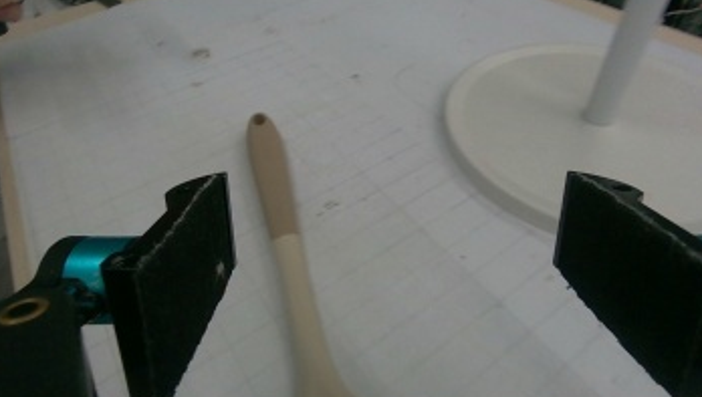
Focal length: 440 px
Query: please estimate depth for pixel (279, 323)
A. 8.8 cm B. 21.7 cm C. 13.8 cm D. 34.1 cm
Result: B
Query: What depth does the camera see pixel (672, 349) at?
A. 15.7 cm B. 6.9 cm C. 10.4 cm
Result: B
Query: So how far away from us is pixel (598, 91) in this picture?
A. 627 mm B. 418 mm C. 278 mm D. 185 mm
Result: C
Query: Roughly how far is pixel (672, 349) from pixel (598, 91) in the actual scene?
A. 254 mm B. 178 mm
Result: A
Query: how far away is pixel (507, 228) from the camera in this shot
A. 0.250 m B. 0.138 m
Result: A
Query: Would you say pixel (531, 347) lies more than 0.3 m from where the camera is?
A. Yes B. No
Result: B
